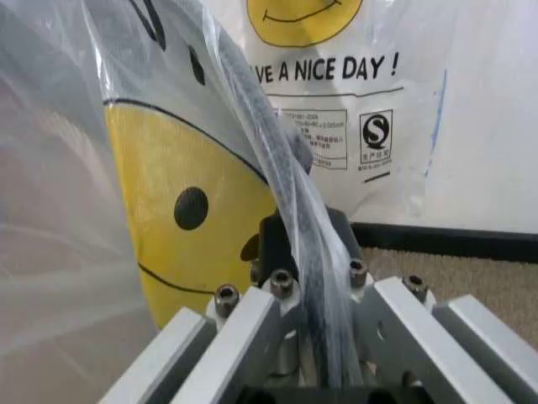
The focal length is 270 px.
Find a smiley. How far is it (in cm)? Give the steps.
Location: (282, 23)
Endpoints: (251, 23), (347, 23)
Size in the image = 347 - 251 = 96 px
Physical size ~ 13.3 cm
Depth = focal length * physical size / size in the image = 270 * 13.3 / 96 = 37.4 cm
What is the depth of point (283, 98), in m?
0.423
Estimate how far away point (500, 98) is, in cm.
36.0
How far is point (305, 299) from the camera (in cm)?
9.2
